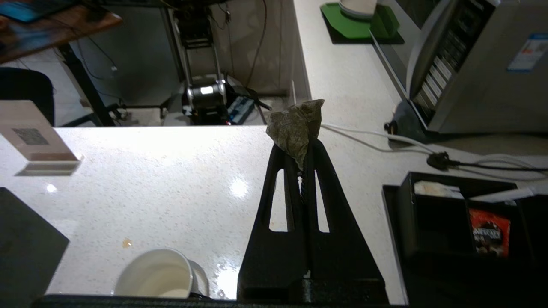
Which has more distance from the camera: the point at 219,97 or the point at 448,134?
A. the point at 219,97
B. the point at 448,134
A
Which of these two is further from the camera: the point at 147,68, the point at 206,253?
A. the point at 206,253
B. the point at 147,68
B
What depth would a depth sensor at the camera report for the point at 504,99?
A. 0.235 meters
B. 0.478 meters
B
